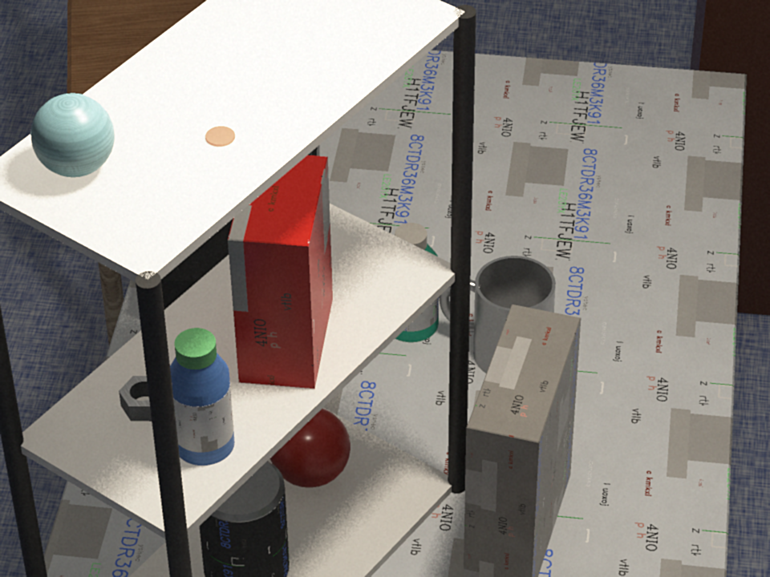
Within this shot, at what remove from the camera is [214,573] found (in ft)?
6.450

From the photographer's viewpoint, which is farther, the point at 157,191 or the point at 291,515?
the point at 291,515

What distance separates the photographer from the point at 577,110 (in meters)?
2.466

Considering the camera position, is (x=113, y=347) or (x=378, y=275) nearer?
(x=378, y=275)

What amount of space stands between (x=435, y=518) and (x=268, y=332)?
0.365 m

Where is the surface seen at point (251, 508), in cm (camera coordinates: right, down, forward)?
(-11.0, 18.1, 191.0)

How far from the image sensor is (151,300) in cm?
151.5

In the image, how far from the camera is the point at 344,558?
2.013 metres

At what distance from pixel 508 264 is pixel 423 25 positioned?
50.3 centimetres

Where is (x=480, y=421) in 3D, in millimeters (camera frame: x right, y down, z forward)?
(77, 107, 1868)

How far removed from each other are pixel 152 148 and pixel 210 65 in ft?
0.324

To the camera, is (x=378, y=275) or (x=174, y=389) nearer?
(x=174, y=389)

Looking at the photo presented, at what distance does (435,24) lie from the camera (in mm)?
1707

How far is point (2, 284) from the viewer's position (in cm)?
337.3

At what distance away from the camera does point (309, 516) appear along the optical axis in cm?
204.8

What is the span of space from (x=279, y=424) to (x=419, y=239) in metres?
0.419

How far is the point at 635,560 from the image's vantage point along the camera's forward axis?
2.019 m
